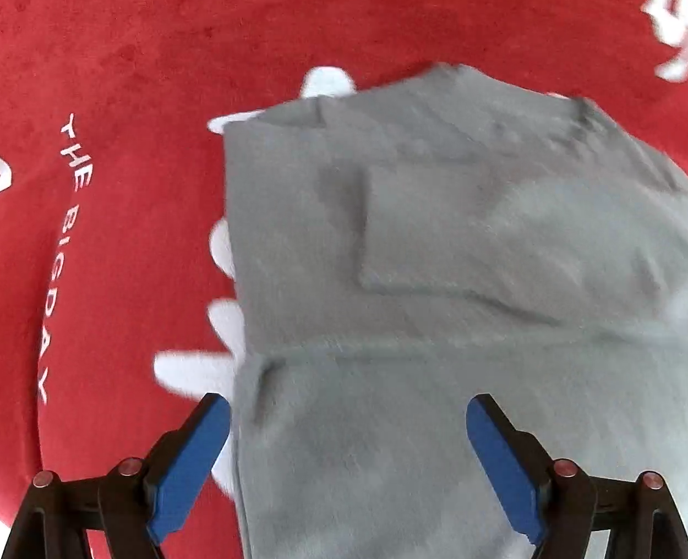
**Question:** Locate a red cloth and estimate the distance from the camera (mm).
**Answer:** <289, 40>, 216 mm

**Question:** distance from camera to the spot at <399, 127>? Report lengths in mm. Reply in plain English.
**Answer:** Roughly 214 mm.

